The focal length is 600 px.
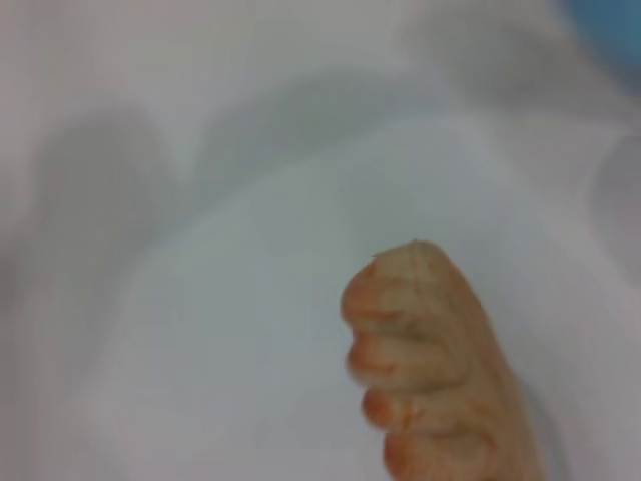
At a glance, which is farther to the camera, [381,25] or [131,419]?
[381,25]

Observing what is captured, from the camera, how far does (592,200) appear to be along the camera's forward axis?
1.106ft

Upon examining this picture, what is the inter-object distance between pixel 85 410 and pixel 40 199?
0.491 ft

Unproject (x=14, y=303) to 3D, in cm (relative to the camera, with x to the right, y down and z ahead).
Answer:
(-17.6, 3.5, 34.6)

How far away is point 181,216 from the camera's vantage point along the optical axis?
365 mm

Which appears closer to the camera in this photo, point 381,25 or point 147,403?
point 147,403

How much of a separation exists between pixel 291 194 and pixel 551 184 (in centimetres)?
15.0

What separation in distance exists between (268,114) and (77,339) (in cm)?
18.3

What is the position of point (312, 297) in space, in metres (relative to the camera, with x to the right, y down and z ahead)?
(-0.008, 0.030, 0.324)

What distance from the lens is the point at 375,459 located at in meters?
0.273

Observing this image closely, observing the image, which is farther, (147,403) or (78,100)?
(78,100)

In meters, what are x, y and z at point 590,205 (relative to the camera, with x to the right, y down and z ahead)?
(0.144, -0.020, 0.335)

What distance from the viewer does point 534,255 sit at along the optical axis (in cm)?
32.2

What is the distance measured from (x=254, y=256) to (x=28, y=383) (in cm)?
13.3

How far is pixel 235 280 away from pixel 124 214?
3.51 inches

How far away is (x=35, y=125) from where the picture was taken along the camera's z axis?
16.65 inches

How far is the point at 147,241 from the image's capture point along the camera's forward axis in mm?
358

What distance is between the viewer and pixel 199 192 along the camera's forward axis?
373mm

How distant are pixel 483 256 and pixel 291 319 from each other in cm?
10.7

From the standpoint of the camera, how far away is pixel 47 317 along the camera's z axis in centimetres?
33.8

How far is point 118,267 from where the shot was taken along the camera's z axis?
0.350 m
